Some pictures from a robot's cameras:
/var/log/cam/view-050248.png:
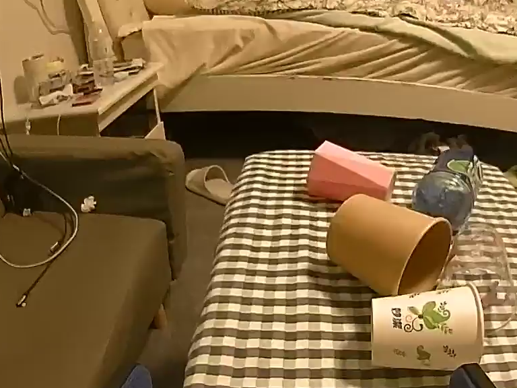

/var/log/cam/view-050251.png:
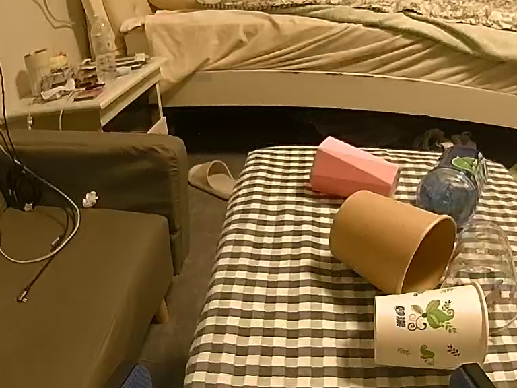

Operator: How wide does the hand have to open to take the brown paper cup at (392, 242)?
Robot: The true width of the brown paper cup at (392, 242) is 7.6 cm.
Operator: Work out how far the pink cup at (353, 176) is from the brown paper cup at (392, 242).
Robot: The brown paper cup at (392, 242) lies at a distance from the pink cup at (353, 176) of about 15.9 cm.
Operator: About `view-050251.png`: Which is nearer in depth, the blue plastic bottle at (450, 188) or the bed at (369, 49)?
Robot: Of the blue plastic bottle at (450, 188) and the bed at (369, 49), nearest the camera position is the blue plastic bottle.
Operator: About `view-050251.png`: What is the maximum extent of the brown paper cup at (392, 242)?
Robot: Taking its longest dimension, the brown paper cup at (392, 242) measures about 11.2 cm.
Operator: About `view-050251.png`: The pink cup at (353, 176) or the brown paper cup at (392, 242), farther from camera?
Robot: Of the pink cup at (353, 176) and the brown paper cup at (392, 242), the more remote from the camera is the pink cup.
